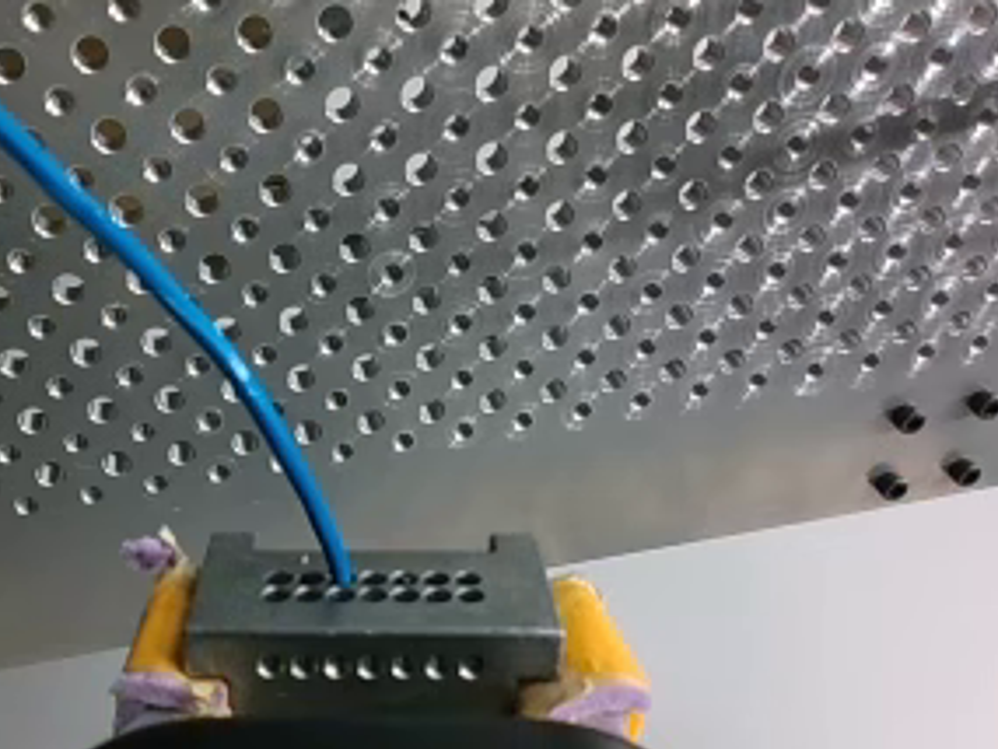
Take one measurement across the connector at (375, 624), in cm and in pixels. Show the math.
Actual size: about 4.3 cm
Opposite edges: (187, 622), (558, 627)
Apparent size = sqrt((558 - 187)^2 + (627 - 622)^2) = 371 px
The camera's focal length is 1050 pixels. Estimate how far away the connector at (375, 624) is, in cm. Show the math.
Distance from the camera = focal length * actual size / apparent size = 1050 * 4.3 / 371 = 12.2 cm
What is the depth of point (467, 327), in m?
0.321
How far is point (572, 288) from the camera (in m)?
0.319
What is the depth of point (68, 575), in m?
0.348
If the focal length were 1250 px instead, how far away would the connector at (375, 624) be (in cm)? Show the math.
Distance from the camera = focal length * actual size / apparent size = 1250 * 4.3 / 371 = 14.5 cm
